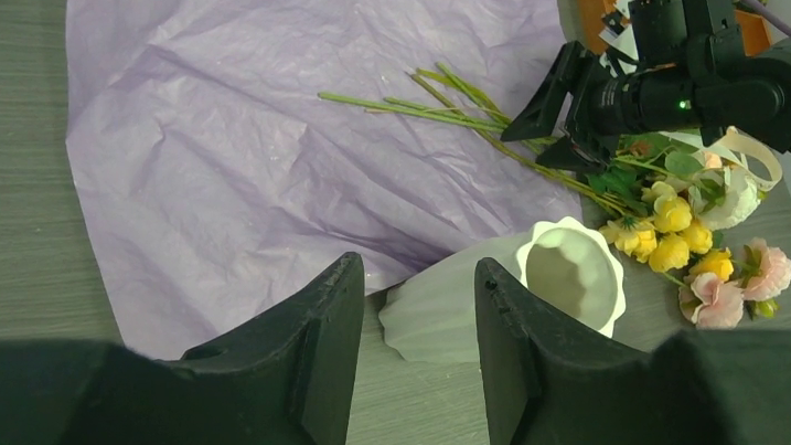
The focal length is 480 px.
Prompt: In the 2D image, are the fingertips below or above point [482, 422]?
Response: The fingertips appear above point [482, 422] in the 2D image.

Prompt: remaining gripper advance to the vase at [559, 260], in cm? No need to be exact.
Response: Estimated 8 cm.

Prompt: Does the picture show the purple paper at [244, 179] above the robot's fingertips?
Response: Yes.

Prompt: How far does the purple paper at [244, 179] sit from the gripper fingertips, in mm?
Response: The fingertips are 337 mm from the purple paper at [244, 179].

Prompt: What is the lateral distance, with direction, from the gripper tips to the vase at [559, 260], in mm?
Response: I'd say 83 mm to the right.

